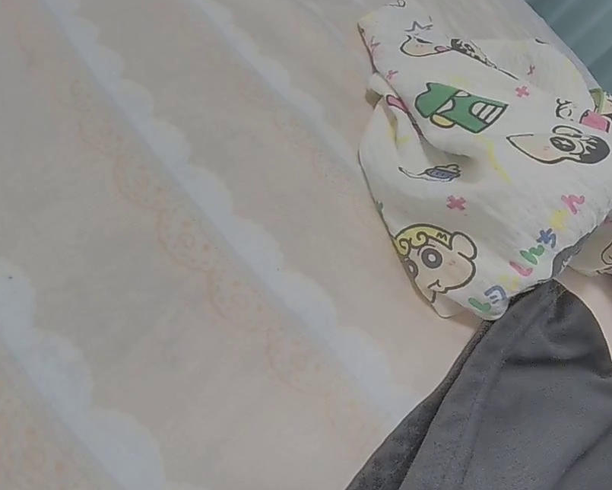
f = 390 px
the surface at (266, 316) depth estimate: 14.0 centimeters
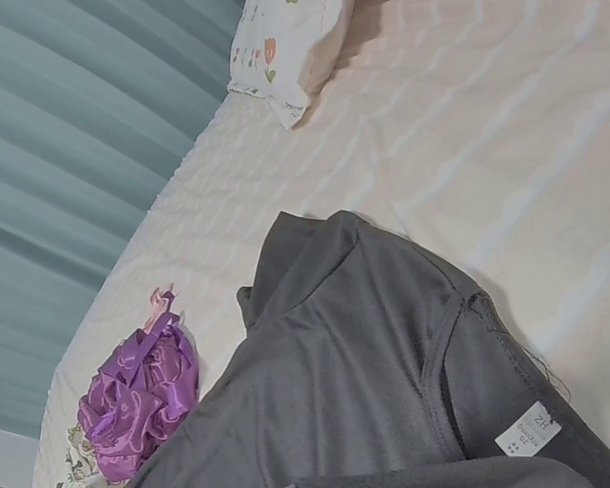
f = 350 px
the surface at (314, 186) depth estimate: 44.2 centimeters
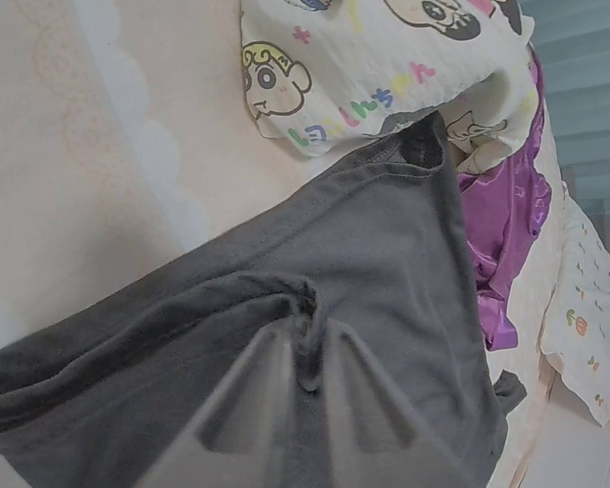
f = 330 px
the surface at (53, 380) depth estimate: 8.4 centimeters
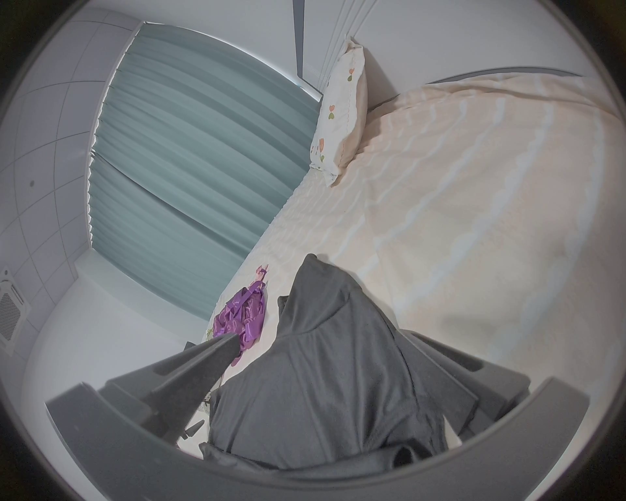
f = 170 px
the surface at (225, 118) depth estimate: 109.2 centimeters
